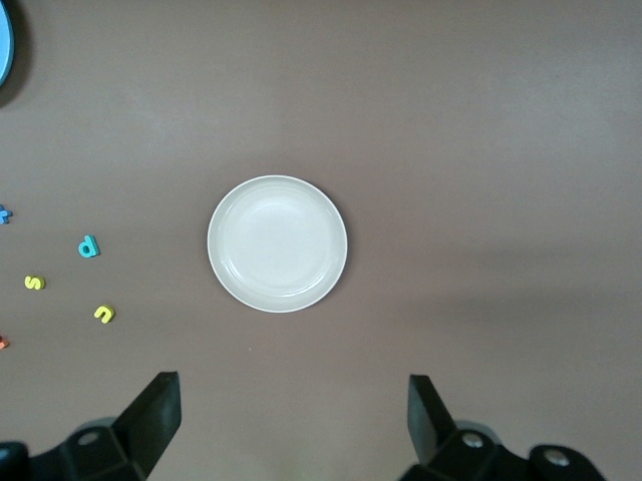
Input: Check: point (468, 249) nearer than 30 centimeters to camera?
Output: nope
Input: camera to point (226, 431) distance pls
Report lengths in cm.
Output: 63.8 centimeters
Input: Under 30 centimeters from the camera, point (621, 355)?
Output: nope
